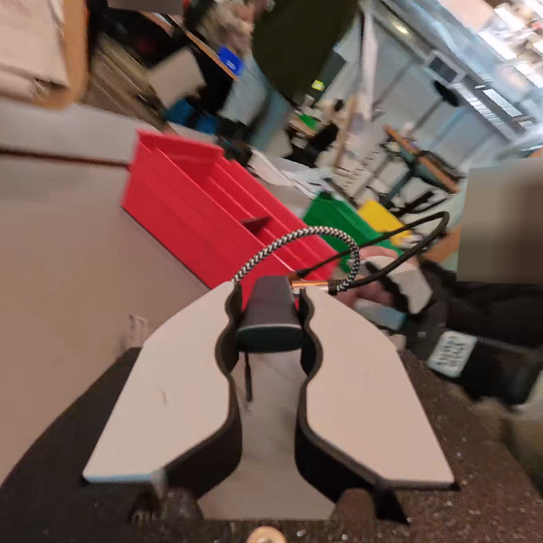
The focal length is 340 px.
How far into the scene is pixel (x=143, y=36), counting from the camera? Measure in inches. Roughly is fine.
The distance between the lens and pixel (x=143, y=36) is 196 inches.
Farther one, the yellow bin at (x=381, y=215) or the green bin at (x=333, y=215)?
Of the yellow bin at (x=381, y=215) and the green bin at (x=333, y=215), the more distant from the viewpoint is the yellow bin.
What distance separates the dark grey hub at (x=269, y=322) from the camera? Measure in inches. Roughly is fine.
From where the picture was taken, the dark grey hub at (x=269, y=322) is about 4 inches away.
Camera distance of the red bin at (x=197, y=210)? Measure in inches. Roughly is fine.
Measured from the camera, the red bin at (x=197, y=210) is 17 inches away.
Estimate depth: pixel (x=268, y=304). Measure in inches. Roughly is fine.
From the viewpoint of this photo, pixel (x=268, y=304) is 5 inches away.
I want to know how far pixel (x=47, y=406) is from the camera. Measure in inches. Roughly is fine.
The camera is separated from pixel (x=47, y=406) by 9 inches.
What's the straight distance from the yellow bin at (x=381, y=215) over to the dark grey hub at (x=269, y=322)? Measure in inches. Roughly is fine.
The vector from the yellow bin at (x=381, y=215) to the dark grey hub at (x=269, y=322) has a length of 64 inches.
